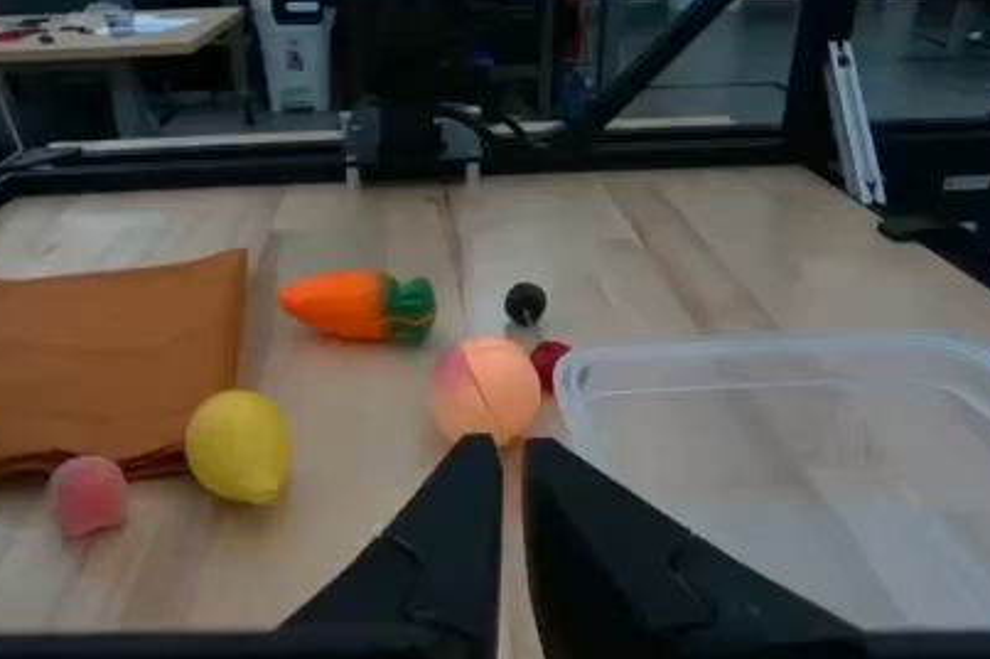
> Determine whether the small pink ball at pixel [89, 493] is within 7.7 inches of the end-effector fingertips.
no
